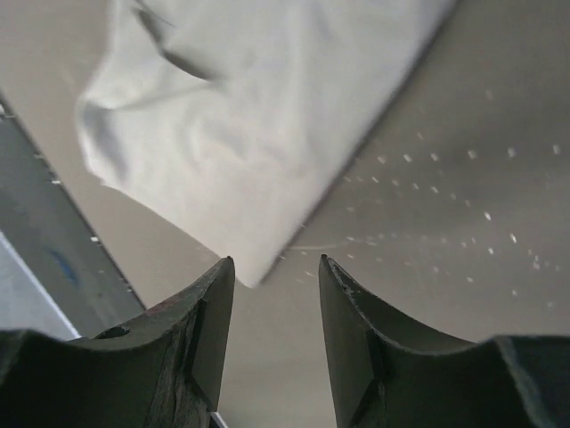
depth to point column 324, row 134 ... 0.17 metres
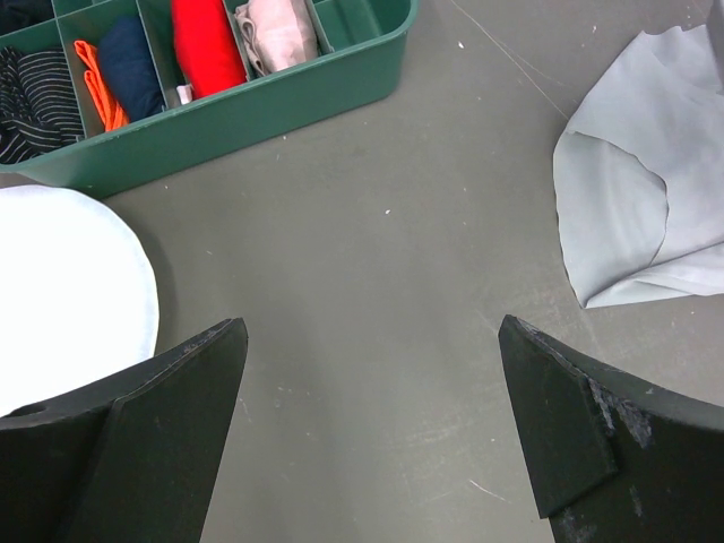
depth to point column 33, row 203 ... 0.33 metres
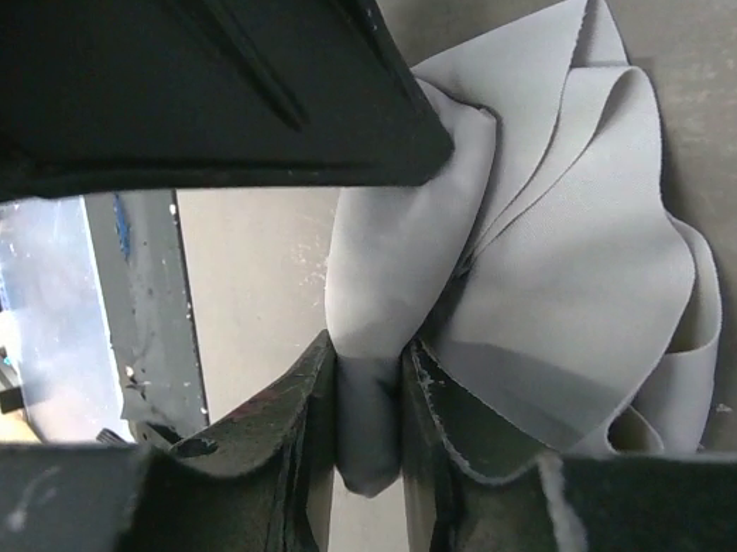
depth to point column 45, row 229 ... 0.42 metres
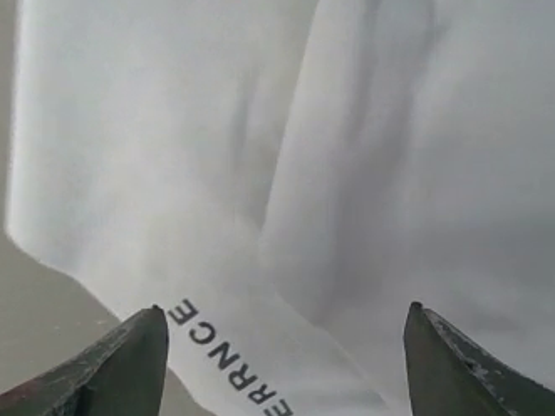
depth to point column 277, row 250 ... 0.17 metres
